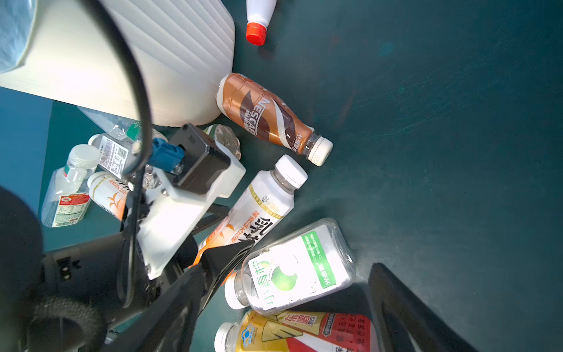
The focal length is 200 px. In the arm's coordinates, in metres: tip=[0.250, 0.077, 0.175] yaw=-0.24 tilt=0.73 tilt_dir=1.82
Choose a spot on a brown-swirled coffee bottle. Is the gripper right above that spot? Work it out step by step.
Brown-swirled coffee bottle: pixel (264, 119)
Going straight down, the gripper lands at: (326, 231)
Offset right in the image ~ -0.067 m
Offset up in the image ~ 0.122 m
Image right, in the arm's axes = (cos(yaw), sin(yaw)) = (cos(-0.24), sin(-0.24)) = (0.971, -0.238)
Image up, in the arm's axes = (-sin(yaw), cos(yaw)) = (0.238, 0.971)
Move = offset right * image right + offset up * image up = -0.067 * (0.971, -0.238) + 0.122 * (0.238, 0.971) = (-0.036, 0.134) m
Target = tip + move = (0.250, 0.077) + (-0.036, 0.134) = (0.214, 0.211) m
Distance to move = sqrt((-0.036)**2 + 0.134**2) = 0.139 m
Lined up (within 0.02 m)? 0.139 >= 0.02, so no
